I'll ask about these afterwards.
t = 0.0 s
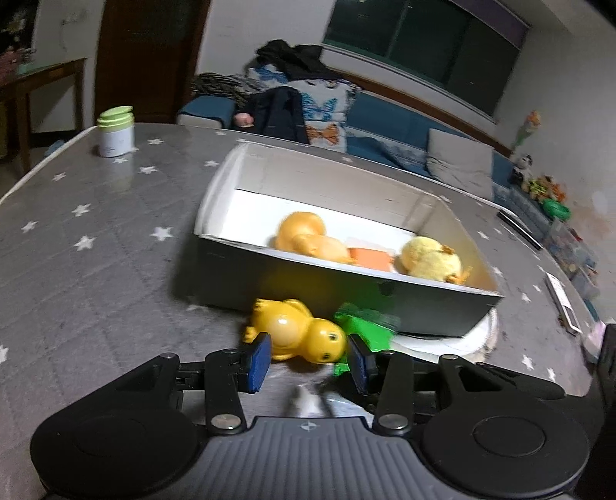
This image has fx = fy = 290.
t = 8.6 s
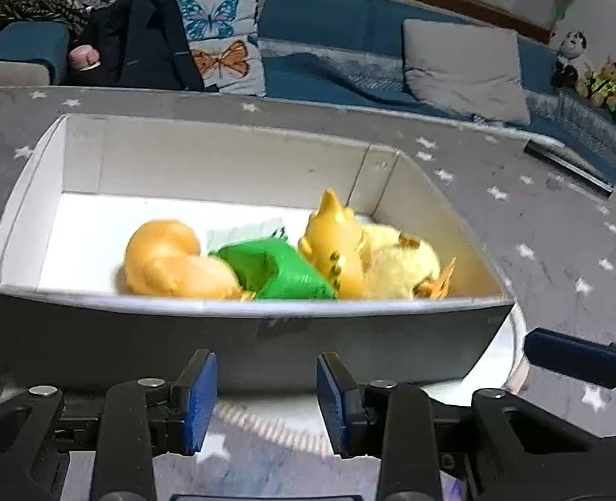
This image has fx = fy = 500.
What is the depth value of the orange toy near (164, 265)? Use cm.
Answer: Somewhere near 25.8 centimeters.
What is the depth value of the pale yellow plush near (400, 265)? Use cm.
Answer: About 31.0 centimeters.
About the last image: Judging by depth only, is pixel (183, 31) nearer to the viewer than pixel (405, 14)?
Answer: Yes.
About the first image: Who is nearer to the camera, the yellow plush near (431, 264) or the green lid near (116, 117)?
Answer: The yellow plush, by the look of it.
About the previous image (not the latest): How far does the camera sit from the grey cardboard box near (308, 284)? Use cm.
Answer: I'd estimate 20.5 centimeters.
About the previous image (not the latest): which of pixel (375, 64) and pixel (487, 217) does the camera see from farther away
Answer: Pixel (375, 64) sits farther back.
